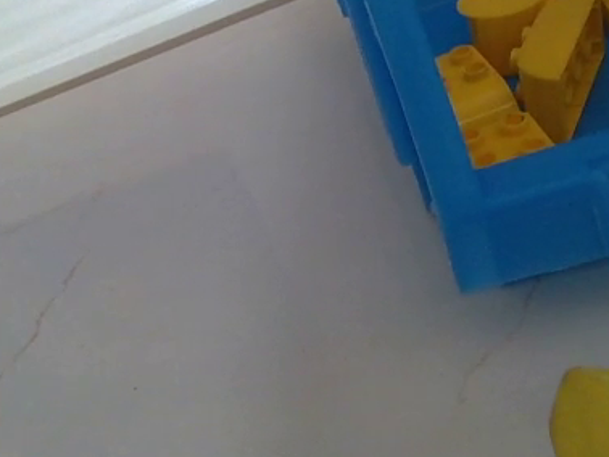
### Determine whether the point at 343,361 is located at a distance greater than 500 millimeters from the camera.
no

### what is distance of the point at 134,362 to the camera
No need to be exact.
25 centimeters

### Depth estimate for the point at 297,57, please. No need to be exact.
39 centimeters

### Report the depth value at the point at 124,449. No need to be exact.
22 centimeters

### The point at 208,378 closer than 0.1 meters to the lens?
no

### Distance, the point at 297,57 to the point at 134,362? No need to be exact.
22 centimeters

